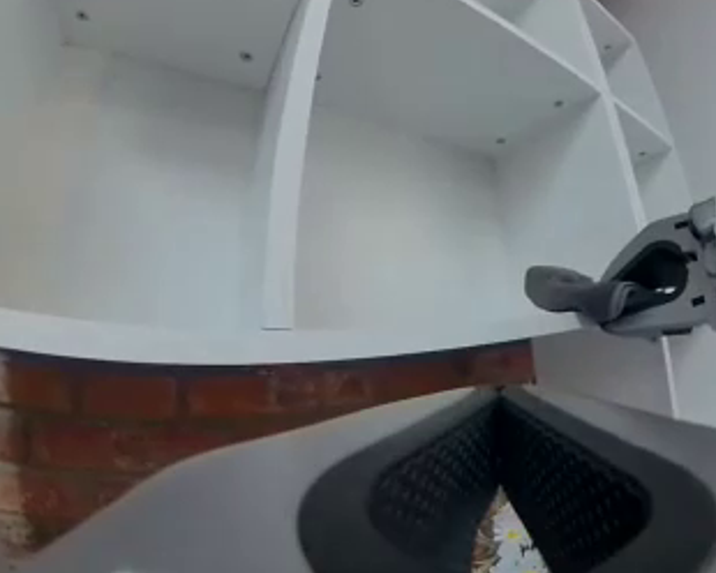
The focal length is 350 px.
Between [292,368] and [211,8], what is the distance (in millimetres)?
416

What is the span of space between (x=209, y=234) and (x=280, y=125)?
249 millimetres

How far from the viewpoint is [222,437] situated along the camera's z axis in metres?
0.435

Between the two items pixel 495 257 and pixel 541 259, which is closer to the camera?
pixel 541 259

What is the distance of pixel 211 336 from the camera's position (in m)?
0.163

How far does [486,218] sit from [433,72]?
0.865ft

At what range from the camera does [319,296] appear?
435 mm

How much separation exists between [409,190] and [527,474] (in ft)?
1.496

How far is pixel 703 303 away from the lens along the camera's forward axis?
0.164 m

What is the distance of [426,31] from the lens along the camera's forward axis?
1.022 feet

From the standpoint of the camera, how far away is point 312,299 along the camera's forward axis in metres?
0.431

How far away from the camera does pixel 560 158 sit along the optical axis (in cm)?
43.6

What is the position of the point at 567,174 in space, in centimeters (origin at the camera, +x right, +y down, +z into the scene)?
(29.6, -16.2, 42.5)

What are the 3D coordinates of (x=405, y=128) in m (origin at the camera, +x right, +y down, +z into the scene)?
(0.060, -0.239, 0.501)

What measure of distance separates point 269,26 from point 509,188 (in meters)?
0.435

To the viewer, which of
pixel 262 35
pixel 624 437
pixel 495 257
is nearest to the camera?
pixel 624 437

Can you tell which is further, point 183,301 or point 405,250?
point 405,250

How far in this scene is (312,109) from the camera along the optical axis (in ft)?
1.501

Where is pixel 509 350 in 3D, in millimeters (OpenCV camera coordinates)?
(264, 124, 596)

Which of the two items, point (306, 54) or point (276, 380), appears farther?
point (276, 380)

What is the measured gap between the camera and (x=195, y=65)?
395mm

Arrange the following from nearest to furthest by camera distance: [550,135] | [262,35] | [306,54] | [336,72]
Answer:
[306,54] → [262,35] → [336,72] → [550,135]

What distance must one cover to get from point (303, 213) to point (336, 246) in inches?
2.18
